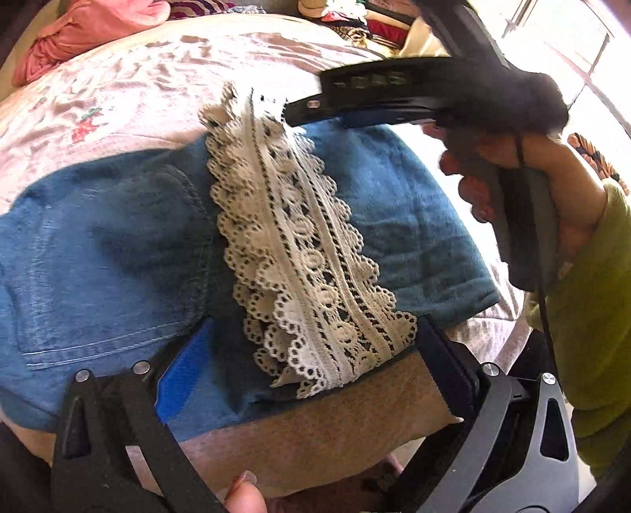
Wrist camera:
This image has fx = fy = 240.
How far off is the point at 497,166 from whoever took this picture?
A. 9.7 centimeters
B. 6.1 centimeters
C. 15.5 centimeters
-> A.
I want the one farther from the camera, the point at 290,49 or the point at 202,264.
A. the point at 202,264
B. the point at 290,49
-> B.
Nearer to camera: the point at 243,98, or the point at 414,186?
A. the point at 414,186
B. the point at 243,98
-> B.
